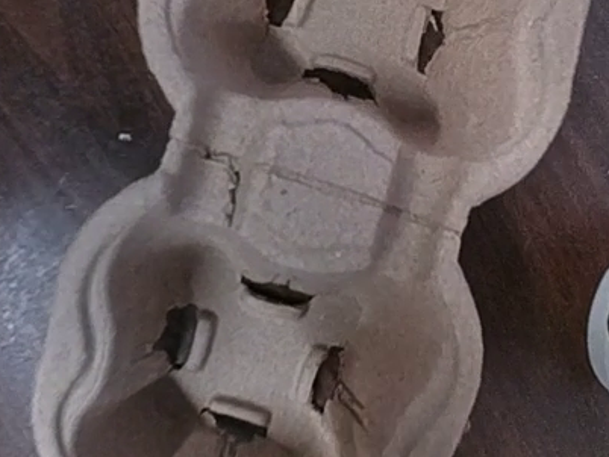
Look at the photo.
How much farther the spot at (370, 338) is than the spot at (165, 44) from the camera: 38 mm.
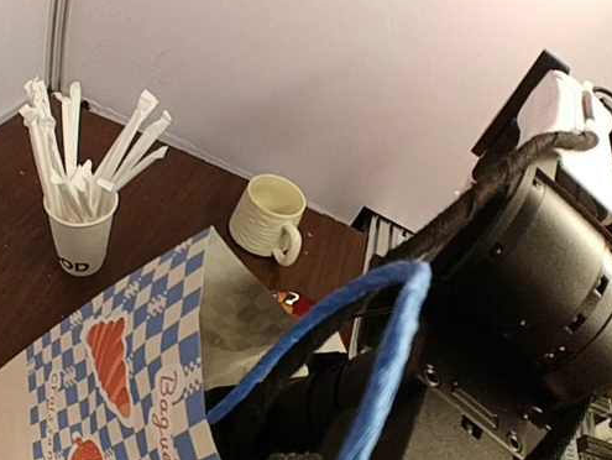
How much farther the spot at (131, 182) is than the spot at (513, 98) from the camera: 334 mm.
